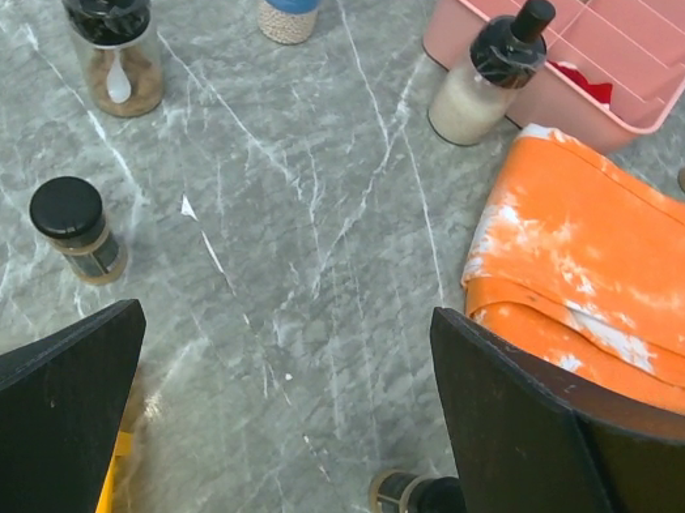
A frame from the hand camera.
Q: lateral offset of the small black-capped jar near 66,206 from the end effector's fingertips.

13.9 cm left

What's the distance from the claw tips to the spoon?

34.0 cm

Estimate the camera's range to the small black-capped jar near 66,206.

30.3 cm

